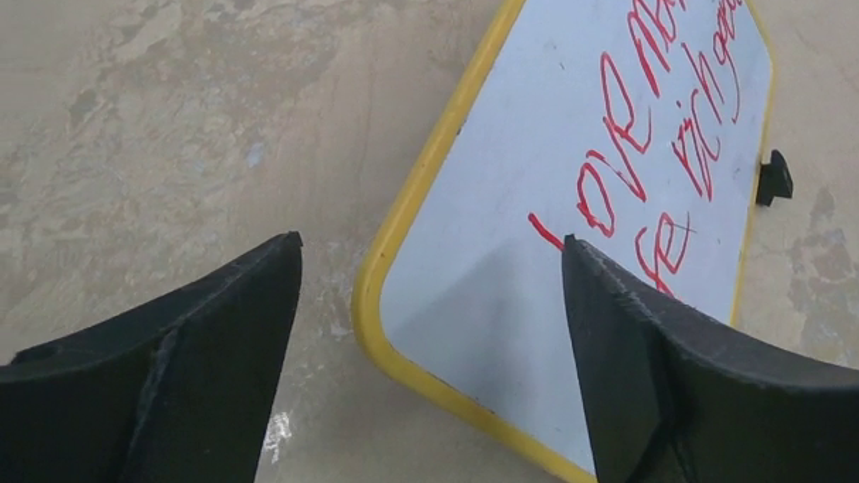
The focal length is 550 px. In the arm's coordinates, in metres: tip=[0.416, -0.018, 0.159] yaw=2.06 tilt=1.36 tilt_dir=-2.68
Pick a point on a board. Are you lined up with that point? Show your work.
Board: at (604, 118)
Going straight down, the gripper lands at: (431, 252)
Gap right in the image ~ 0.068 m
Gap up in the image ~ 0.068 m
Image right, in the arm's axes = (cos(yaw), sin(yaw)) = (cos(2.06), sin(2.06)) = (-0.470, 0.883)
Image up, in the arm's axes = (-sin(yaw), cos(yaw)) = (-0.883, -0.470)
Move = gap right * image right + gap up * image up = 0.068 * (-0.470, 0.883) + 0.068 * (-0.883, -0.470) = (-0.092, 0.028) m
Target = tip + move = (0.416, -0.018) + (-0.092, 0.028) = (0.324, 0.010) m
Distance to move = sqrt((-0.092)**2 + 0.028**2) = 0.096 m
Lined up (within 0.02 m)? 0.096 >= 0.02, so no
